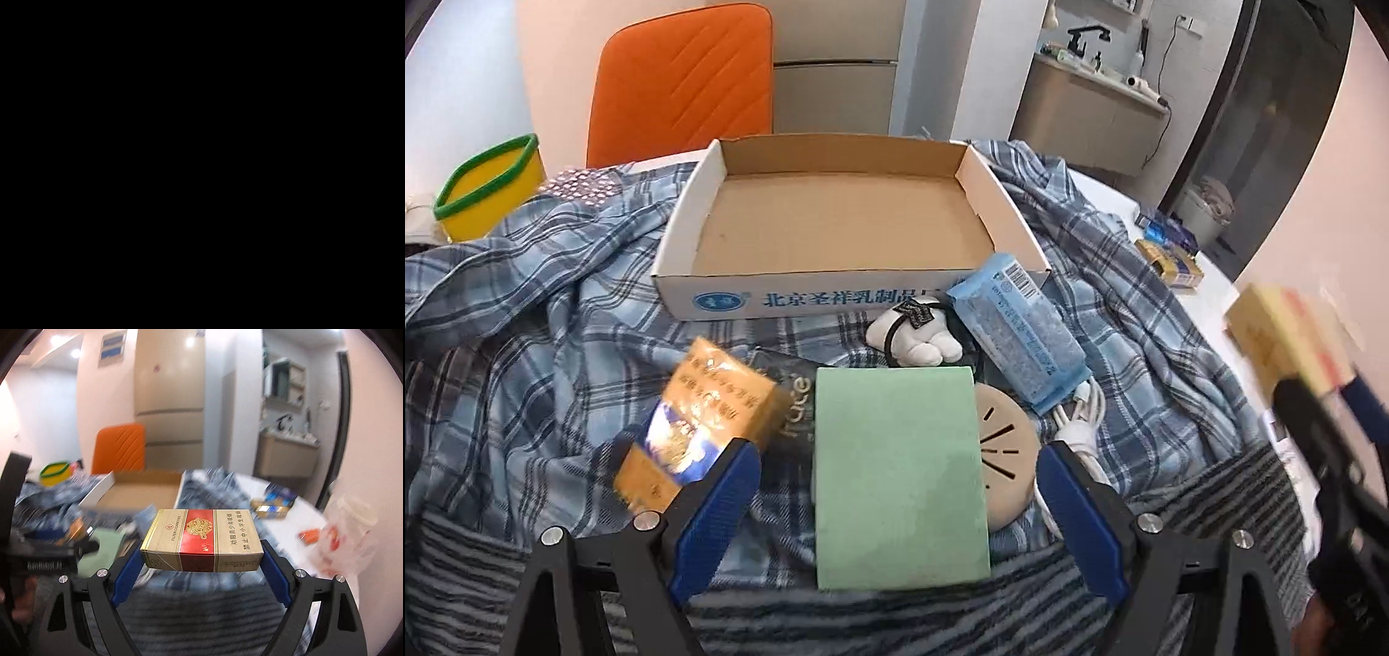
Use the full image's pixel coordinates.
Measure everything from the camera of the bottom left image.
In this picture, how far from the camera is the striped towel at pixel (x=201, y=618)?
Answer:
0.12 metres
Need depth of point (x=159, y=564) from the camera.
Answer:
0.10 metres
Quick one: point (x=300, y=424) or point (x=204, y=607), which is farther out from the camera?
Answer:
point (x=300, y=424)
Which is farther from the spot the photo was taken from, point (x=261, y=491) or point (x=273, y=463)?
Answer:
point (x=273, y=463)
